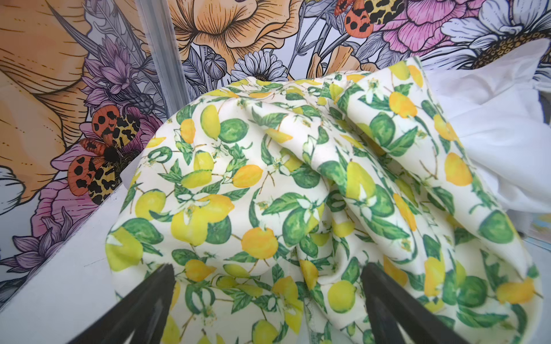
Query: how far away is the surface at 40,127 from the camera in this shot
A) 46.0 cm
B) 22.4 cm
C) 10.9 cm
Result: B
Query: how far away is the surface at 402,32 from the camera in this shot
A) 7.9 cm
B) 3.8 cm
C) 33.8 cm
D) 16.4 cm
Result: C
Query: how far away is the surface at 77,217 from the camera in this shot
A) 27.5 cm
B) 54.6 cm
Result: A
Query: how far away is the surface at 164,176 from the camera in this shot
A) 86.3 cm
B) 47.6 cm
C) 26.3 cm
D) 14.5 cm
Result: D
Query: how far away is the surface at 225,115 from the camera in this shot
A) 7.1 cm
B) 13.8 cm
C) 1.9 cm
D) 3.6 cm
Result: B
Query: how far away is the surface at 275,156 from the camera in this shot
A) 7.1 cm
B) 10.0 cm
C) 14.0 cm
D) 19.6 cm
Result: C
